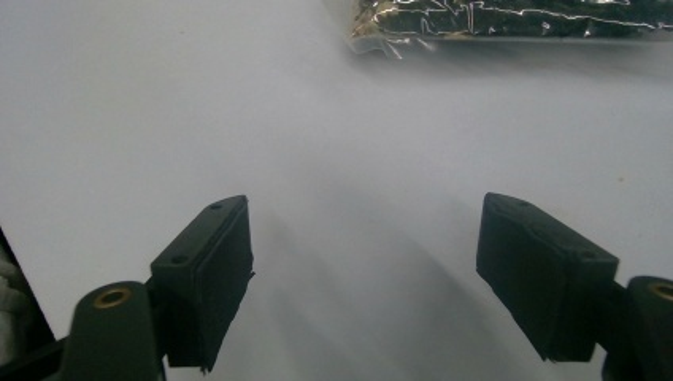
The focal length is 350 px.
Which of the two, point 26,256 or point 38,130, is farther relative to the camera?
point 38,130

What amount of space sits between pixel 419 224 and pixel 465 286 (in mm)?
26

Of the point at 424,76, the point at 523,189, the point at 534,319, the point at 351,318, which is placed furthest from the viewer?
the point at 424,76

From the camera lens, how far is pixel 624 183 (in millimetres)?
132

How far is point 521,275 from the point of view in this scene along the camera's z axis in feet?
0.248

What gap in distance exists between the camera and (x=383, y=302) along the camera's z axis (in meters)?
0.112

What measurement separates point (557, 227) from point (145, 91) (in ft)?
0.565

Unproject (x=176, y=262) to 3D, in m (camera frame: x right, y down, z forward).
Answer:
(-0.031, 0.014, 0.066)

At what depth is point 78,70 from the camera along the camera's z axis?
0.556 ft

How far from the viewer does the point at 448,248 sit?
4.76 inches

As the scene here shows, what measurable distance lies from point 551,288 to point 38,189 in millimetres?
175

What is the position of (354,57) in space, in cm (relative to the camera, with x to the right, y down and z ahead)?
(0.9, -6.5, 17.1)

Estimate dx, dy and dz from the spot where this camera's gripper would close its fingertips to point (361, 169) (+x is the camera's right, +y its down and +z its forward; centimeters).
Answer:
(0.1, -1.5, 2.5)

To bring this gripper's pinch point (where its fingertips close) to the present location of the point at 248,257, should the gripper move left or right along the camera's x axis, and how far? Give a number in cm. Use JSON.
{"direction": "left", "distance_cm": 3.6}

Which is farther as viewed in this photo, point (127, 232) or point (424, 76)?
point (424, 76)

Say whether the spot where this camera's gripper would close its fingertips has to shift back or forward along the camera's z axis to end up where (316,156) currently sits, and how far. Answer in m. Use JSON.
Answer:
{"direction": "forward", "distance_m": 0.029}

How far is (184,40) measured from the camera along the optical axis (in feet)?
0.589

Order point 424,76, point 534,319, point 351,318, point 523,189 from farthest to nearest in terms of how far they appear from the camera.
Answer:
1. point 424,76
2. point 523,189
3. point 351,318
4. point 534,319

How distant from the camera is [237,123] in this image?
0.151 metres

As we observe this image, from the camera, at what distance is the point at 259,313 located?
0.111 metres

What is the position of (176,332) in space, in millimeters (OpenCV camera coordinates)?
(-30, 27, 65)

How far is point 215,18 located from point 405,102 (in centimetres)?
11.7

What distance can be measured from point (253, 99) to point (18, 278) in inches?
4.31

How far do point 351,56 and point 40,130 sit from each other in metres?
0.145

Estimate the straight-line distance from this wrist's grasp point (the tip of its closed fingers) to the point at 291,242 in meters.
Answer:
0.030

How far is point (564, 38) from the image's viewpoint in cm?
15.1

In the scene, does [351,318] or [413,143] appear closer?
[351,318]
